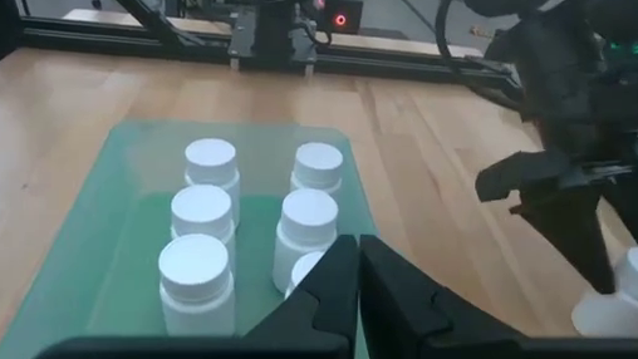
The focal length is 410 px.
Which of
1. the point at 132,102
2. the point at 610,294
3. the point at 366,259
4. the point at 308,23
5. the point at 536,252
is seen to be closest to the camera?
the point at 366,259

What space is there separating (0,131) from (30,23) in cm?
24.4

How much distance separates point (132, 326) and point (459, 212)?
291 millimetres

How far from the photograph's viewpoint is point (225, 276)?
0.216m

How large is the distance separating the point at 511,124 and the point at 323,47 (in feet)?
0.978

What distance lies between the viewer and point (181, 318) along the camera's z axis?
215 millimetres

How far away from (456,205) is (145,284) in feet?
0.929

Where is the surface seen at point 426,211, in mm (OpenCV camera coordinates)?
(101, 30, 383)

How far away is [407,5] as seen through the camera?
3927 millimetres

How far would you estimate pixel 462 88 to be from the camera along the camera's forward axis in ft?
2.070

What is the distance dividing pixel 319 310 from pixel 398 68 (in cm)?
60.2

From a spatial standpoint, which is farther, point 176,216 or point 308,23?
point 308,23

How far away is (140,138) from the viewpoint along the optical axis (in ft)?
1.049

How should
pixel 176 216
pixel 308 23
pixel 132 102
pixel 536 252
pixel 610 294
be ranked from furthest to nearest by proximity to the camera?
pixel 308 23, pixel 132 102, pixel 536 252, pixel 610 294, pixel 176 216

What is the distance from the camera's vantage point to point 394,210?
377 mm

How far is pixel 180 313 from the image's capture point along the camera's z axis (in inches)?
8.37

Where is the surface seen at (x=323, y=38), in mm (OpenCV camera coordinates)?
(7, -228, 669)

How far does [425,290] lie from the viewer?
0.244 feet

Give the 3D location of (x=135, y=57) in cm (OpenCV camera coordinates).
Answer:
(-25.8, -17.1, 57.6)

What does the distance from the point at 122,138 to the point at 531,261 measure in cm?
34.7

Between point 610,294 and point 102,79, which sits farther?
point 102,79

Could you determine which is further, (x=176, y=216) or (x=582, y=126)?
(x=582, y=126)

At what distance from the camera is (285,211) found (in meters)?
0.254
